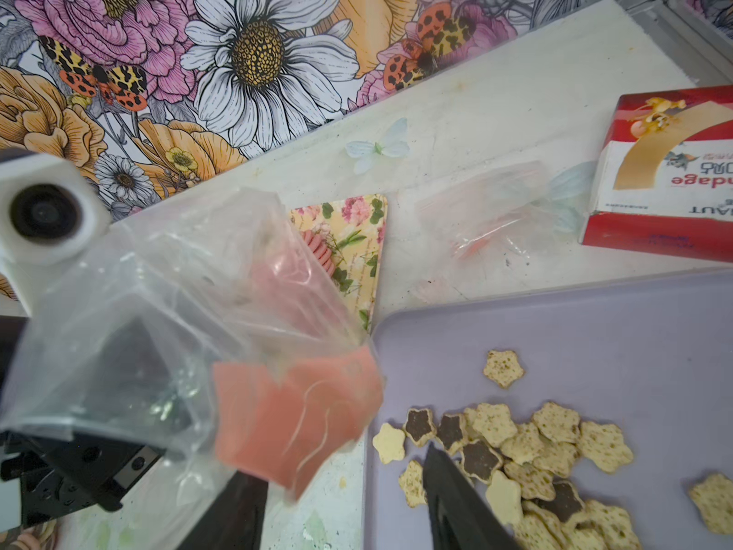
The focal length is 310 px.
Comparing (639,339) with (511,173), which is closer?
(639,339)

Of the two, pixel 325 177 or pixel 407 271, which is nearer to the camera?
pixel 407 271

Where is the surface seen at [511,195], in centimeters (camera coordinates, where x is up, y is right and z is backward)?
(8.0, 15.8, -35.3)

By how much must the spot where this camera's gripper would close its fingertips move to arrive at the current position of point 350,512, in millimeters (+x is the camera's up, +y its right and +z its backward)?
(-135, -8, -162)

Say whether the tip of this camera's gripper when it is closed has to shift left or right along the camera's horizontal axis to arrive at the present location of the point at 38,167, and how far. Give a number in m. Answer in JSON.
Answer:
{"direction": "left", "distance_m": 0.117}

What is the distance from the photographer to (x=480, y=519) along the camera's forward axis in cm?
6.5

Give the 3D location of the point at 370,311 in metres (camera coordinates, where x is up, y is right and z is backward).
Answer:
(-0.039, 0.003, -0.335)

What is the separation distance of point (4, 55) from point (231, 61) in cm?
38.5

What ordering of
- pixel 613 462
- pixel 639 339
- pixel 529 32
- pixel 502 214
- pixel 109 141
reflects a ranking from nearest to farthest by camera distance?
pixel 613 462
pixel 639 339
pixel 502 214
pixel 529 32
pixel 109 141

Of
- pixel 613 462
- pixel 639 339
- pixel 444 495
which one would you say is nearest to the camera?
pixel 444 495

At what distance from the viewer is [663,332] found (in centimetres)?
24.5

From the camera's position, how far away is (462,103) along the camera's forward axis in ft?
1.51

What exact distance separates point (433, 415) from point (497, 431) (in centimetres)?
5.1

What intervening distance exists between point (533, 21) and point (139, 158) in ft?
2.51

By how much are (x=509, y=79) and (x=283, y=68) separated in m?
0.36

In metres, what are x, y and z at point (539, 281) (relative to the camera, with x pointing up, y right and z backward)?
(-0.007, 0.159, -0.297)

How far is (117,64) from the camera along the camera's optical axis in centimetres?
51.7

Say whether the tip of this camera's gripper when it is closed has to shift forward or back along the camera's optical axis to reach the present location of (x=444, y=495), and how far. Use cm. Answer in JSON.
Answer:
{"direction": "back", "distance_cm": 1.9}

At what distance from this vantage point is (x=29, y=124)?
0.58m

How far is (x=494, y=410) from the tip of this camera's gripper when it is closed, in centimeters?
19.0

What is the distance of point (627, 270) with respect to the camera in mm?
276

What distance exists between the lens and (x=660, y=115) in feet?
0.95

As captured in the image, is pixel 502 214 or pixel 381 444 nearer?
pixel 381 444

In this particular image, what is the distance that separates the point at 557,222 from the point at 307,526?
0.35 metres

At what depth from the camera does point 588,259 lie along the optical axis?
0.29m

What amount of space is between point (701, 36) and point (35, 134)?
108.3cm

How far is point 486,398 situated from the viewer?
0.26 m
